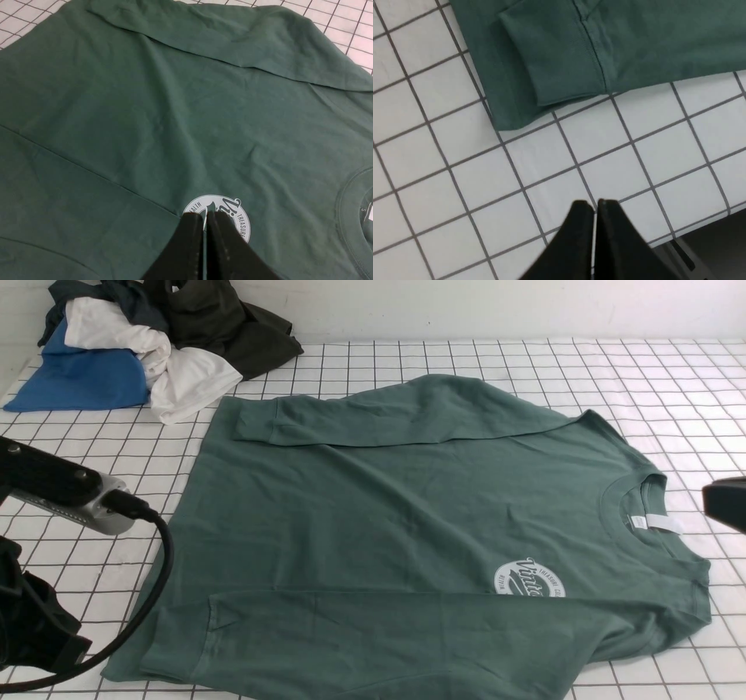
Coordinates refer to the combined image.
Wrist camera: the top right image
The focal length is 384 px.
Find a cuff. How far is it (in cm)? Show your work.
Location: (555, 58)
Edge pixels: (522, 58), (586, 30)
Apparent span = √((586 − 522)² + (58 − 30)²) = 70 px
Actual span ≈ 5.5 cm
Distance = focal length × actual span ÷ apparent span = 384 × 5.5 ÷ 70 = 30.2 cm
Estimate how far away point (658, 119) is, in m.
0.313
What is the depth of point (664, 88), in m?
0.313
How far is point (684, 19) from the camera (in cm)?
30.7
